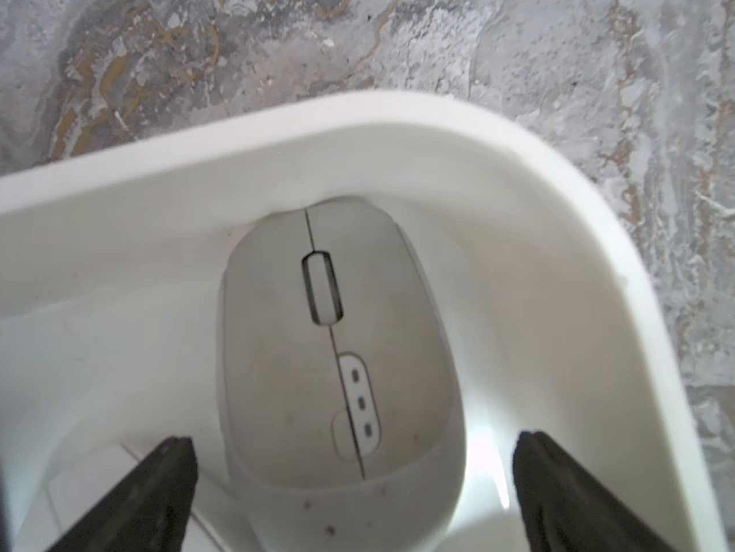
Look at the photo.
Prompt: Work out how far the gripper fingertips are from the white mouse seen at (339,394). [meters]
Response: 0.014

